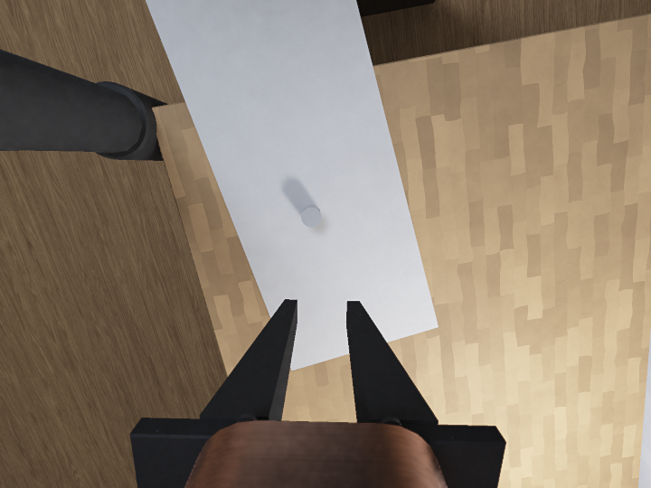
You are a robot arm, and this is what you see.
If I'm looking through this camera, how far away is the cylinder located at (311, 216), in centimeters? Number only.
41.7
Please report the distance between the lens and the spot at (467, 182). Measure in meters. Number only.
0.440
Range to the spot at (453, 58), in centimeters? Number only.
40.2
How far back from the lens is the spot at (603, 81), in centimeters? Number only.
41.4
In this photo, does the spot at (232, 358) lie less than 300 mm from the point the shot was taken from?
No.
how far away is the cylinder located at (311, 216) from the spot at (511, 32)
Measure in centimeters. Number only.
117.3
